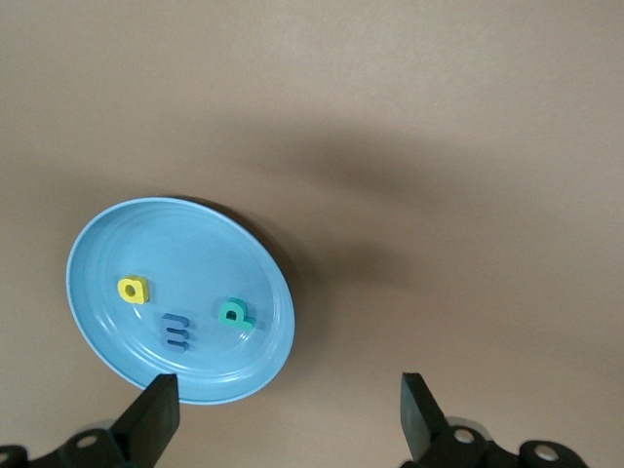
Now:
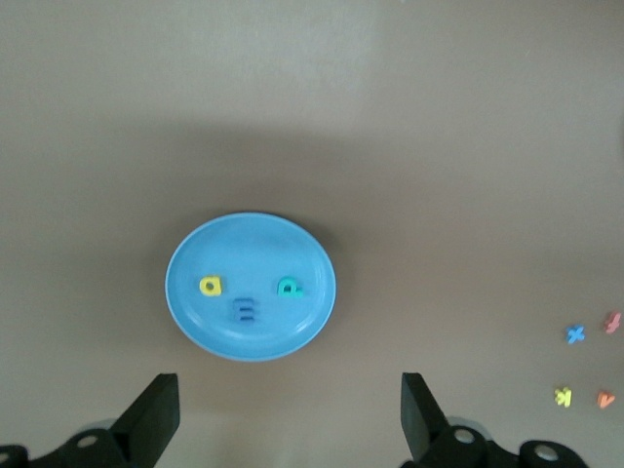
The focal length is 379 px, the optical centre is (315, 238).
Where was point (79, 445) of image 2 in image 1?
on the gripper
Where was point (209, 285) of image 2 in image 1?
[129, 288]
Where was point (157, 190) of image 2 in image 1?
[74, 149]
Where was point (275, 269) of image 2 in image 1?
[219, 286]
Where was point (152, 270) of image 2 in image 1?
[66, 254]
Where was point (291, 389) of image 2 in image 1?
[230, 444]
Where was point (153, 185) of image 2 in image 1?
[69, 141]
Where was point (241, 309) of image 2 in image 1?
[168, 329]
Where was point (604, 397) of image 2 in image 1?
out of view
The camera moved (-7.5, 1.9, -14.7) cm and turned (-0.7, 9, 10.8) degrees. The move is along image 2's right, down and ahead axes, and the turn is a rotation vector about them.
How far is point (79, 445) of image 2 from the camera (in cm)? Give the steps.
Same point in image 1: it moves with the camera, so can't triangulate
Depth ≈ 10.1 cm
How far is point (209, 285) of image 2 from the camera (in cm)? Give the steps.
Same point in image 1: (129, 288)
Lens distortion: small
Corrected for the turn = (129, 288) rotated by (0.7, -9, -10.8) degrees = (63, 331)
Disparity in x = 63 - 209 = -146 px
Pixels from centre = 63 - 315 = -252 px
Depth = (focal length * move right - pixels from centre * move ahead) / disparity = (379 * (-7.5) - (-252) * (-14.7)) / (-146) = (-2842.5 - 3704.4) / (-146) = -6546.9 / (-146) = 44.8 cm
